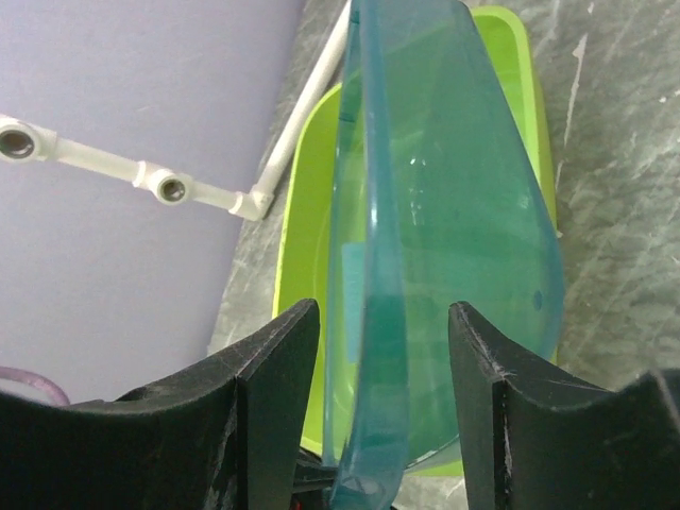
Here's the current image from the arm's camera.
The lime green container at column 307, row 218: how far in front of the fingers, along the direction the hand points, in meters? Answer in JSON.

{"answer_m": 0.257}

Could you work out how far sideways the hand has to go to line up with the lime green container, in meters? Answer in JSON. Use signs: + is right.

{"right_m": -0.094}

